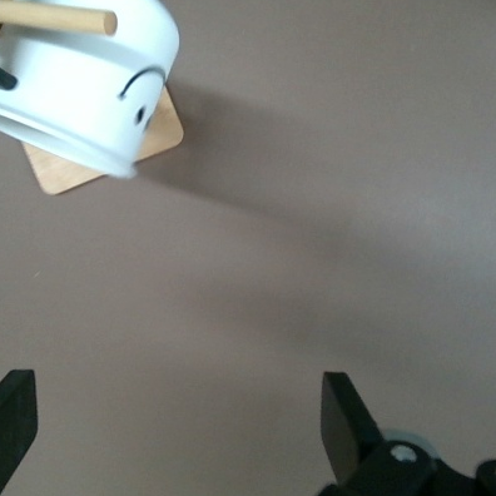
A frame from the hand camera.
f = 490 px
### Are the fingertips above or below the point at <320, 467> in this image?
above

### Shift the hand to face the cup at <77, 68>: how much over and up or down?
left: 4.9 cm, then up: 12.3 cm

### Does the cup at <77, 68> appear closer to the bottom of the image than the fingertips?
no

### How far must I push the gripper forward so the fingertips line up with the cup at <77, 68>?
around 6.4 cm

